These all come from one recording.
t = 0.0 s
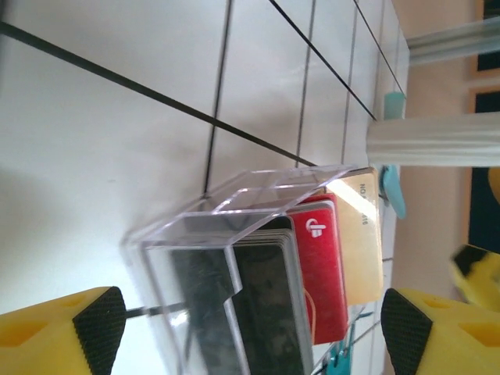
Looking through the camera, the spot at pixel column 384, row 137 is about 385 millimetres away.
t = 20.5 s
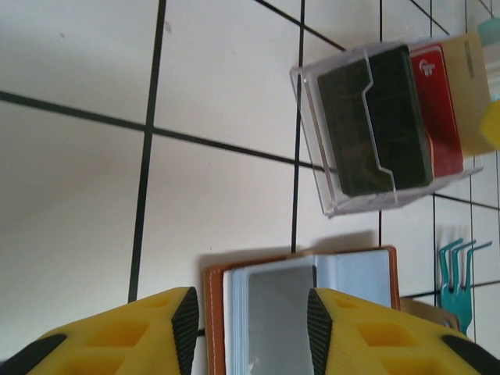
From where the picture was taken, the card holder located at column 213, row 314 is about 153 millimetres away.
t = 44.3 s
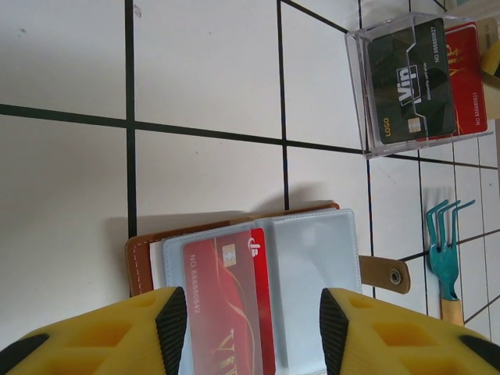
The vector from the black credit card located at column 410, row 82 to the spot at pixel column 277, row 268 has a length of 182 millimetres.
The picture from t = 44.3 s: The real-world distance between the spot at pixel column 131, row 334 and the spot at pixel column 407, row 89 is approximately 258 millimetres.
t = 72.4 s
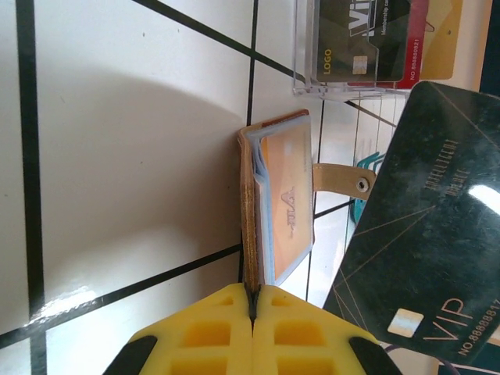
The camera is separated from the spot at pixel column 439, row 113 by 82 millimetres.
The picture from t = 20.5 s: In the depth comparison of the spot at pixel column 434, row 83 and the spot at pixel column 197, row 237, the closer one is the spot at pixel column 197, row 237.
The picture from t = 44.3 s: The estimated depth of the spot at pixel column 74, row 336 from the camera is 64 millimetres.
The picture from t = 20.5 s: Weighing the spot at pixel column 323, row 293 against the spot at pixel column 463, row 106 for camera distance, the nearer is the spot at pixel column 323, row 293.
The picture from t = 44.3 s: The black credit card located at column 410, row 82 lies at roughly 241 millimetres from the camera.
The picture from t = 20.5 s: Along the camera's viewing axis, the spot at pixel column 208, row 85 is 171 millimetres out.
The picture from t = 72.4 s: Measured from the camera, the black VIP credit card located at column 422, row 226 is 93 millimetres away.
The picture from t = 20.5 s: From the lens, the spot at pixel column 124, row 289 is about 139 millimetres away.
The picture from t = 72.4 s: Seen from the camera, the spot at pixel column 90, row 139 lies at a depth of 92 millimetres.
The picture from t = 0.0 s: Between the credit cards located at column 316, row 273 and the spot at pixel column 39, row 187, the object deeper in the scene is the credit cards located at column 316, row 273.
